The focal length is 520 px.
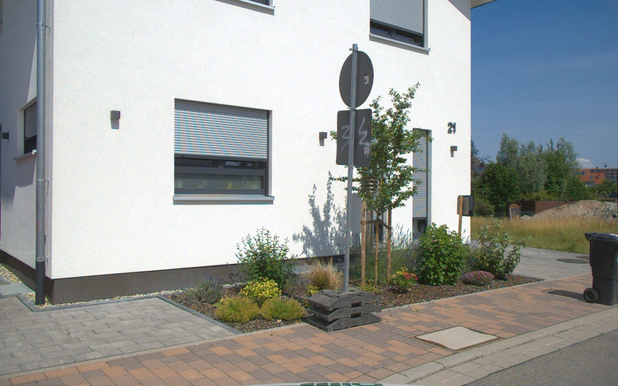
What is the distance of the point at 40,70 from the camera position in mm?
7289

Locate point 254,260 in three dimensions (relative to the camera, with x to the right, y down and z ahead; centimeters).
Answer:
(-82, 93, 713)

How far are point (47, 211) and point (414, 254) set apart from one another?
5377 millimetres

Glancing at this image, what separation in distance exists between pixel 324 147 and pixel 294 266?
245 cm

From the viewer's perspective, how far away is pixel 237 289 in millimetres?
7632

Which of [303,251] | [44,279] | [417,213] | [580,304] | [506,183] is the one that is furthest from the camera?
[506,183]

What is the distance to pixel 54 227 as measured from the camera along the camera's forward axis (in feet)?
21.4

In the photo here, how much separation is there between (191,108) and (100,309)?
3022mm

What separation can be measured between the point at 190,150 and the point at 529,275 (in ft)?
20.7

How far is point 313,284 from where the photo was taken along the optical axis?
305 inches

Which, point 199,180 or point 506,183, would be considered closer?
point 199,180

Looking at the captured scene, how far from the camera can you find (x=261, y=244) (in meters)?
8.32

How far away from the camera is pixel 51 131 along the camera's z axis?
6.66 meters

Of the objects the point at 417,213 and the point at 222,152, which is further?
the point at 417,213

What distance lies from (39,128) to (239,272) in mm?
3480

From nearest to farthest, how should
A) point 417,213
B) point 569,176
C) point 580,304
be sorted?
point 580,304 → point 417,213 → point 569,176

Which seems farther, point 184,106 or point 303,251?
point 303,251

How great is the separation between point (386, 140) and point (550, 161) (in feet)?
218

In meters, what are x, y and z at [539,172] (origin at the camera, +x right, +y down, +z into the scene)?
(27.43, -1.96, 63.27)

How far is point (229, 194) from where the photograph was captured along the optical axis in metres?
8.21

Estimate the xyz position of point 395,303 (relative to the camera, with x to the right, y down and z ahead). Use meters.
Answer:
(1.07, 1.43, 6.84)

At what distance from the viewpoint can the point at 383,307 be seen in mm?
5883

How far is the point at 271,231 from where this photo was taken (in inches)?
337
